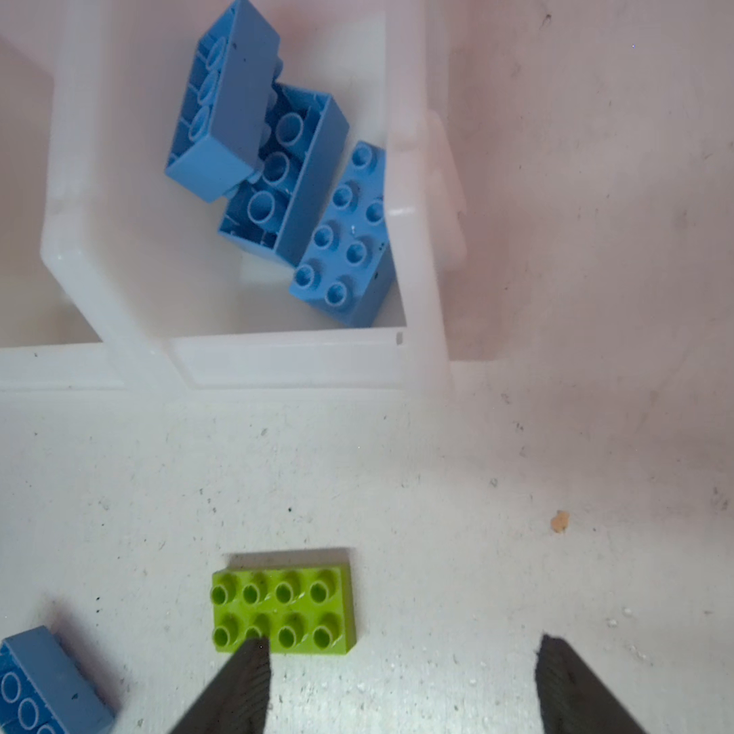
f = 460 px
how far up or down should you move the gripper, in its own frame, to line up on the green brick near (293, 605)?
Down 6.7 centimeters.
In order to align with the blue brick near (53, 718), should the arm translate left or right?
Left.
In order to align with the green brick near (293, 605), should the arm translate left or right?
Left.
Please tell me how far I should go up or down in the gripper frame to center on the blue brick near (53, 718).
Down 13.5 centimeters.
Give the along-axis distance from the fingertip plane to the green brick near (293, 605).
~7.2 centimeters.
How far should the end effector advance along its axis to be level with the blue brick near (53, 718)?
~7.0 centimeters.
